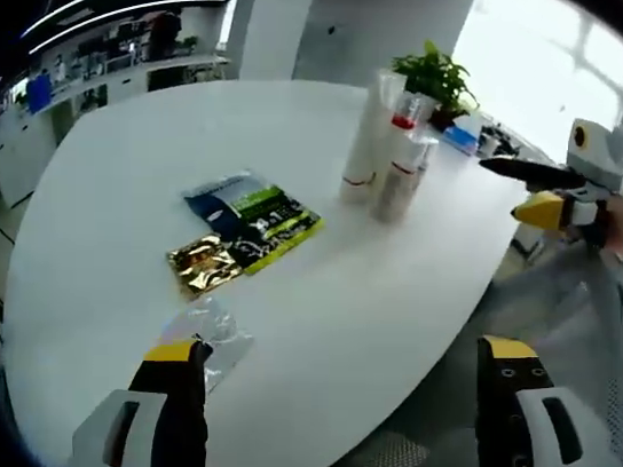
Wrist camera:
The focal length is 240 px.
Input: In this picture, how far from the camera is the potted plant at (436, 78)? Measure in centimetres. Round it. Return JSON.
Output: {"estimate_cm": 76}
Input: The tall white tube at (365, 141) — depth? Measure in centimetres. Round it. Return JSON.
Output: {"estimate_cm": 27}
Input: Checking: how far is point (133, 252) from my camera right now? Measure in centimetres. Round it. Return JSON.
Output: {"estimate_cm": 21}
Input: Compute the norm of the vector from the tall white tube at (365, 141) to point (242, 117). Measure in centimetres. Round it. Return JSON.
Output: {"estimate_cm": 39}
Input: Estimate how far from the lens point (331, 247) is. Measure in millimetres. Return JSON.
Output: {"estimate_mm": 268}
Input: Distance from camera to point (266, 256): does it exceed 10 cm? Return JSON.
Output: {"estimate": true}
